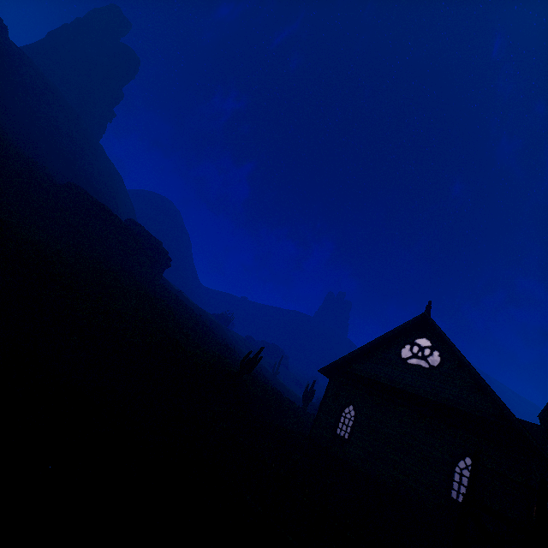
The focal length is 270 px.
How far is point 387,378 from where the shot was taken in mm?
16375

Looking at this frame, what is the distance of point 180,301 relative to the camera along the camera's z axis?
39531mm

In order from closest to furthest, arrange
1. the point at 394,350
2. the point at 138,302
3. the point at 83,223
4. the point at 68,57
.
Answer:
the point at 394,350 < the point at 138,302 < the point at 83,223 < the point at 68,57

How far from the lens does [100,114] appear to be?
61438mm

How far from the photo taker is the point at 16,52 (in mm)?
42250

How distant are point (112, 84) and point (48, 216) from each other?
5616 cm

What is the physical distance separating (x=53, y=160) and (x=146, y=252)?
70.3ft

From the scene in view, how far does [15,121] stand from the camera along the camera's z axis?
3809 centimetres

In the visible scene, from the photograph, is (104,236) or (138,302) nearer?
(138,302)

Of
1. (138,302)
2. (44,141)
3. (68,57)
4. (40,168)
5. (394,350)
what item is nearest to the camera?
(394,350)

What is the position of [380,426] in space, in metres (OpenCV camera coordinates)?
(5.89, 8.45, 15.15)

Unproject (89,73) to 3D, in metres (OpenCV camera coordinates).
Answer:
(-39.75, -43.26, 59.03)

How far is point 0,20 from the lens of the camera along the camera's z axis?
42656 millimetres

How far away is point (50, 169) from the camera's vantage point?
3941 cm

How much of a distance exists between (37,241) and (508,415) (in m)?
27.0

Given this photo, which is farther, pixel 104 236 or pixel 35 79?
pixel 35 79

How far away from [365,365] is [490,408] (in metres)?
6.46

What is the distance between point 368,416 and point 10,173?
34739mm

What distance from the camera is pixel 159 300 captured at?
27.0 meters

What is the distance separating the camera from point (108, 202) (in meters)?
53.1

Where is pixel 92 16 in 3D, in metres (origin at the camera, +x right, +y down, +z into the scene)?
(-39.91, -56.43, 60.09)

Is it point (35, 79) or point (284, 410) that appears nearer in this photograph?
point (284, 410)

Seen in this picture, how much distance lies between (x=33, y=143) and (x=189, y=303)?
3376 cm
